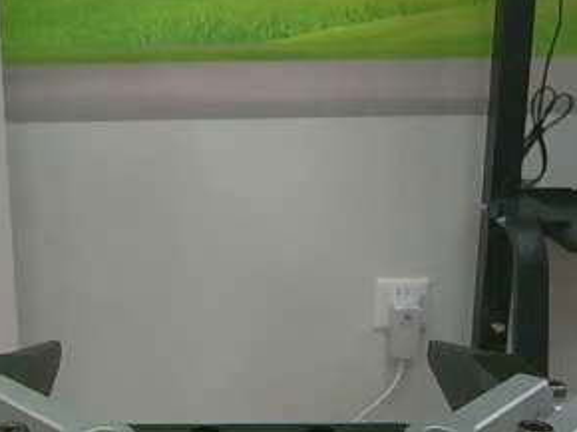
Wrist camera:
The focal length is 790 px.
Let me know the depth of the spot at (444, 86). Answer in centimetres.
119.7 cm.
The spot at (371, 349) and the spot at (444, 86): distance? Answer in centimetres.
43.4 cm.
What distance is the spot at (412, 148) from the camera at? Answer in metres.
1.218 m.
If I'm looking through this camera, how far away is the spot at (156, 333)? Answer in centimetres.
125.3 cm.
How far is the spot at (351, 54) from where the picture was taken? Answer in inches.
45.9 in.
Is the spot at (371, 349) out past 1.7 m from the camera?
No.
